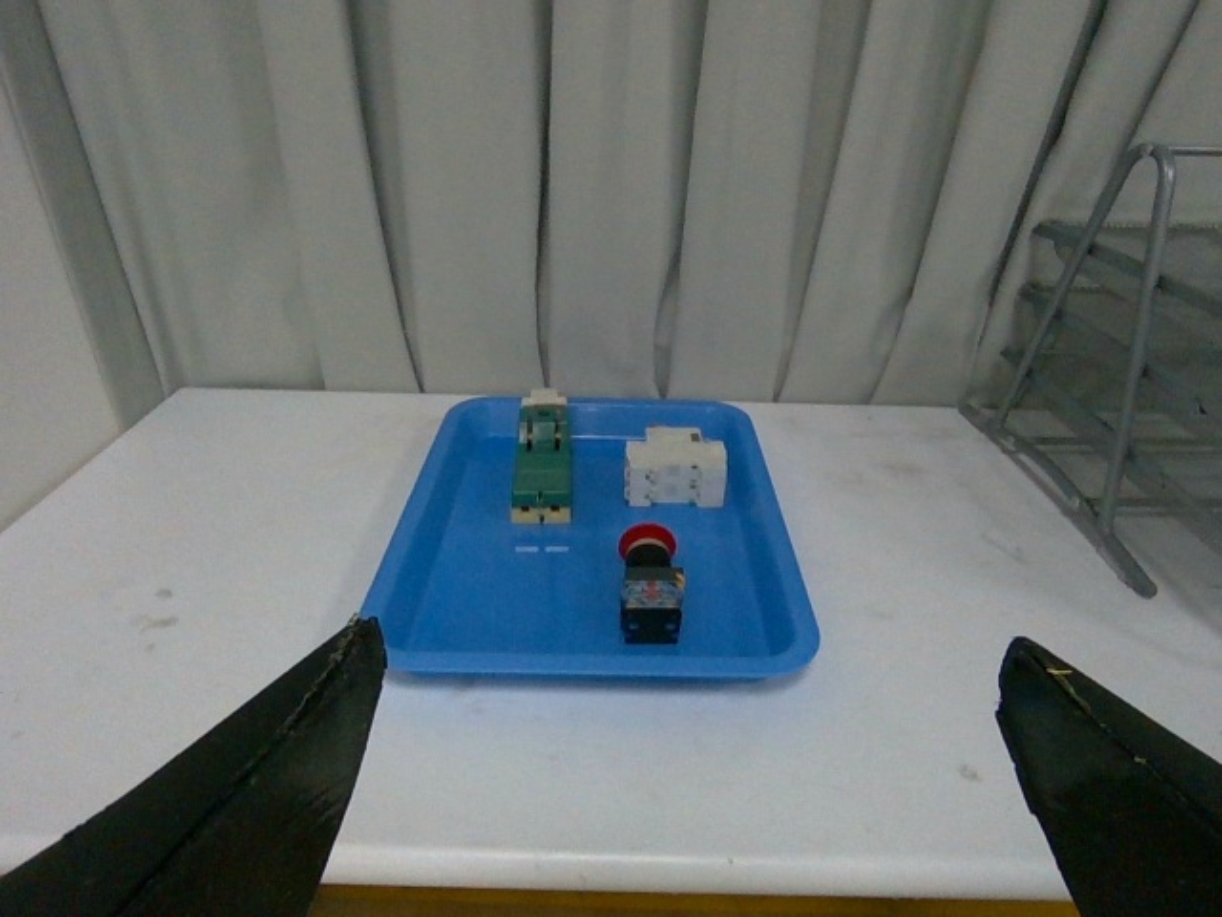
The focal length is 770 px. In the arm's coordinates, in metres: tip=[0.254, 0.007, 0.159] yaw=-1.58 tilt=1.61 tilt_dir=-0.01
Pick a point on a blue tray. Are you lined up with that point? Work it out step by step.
Blue tray: at (478, 593)
Where the gripper would land if lowered straight down: below the picture
Error right in the picture ≈ -0.090 m
Error up in the picture ≈ 0.322 m
Picture right, in the arm's axes = (cos(yaw), sin(yaw)) = (cos(-1.58), sin(-1.58)) = (-0.009, -1.000)
Picture up, in the arm's axes = (-sin(yaw), cos(yaw)) = (1.000, -0.009)
Move = error right · picture right + error up · picture up = -0.090 · (-0.009, -1.000) + 0.322 · (1.000, -0.009) = (0.323, 0.087) m
Target = tip + move = (0.254, 0.007) + (0.323, 0.087) = (0.577, 0.094) m
Length of the move = √(0.323² + 0.087²) = 0.335 m
Lined up (within 0.02 m)? 0.335 ≥ 0.02, so no
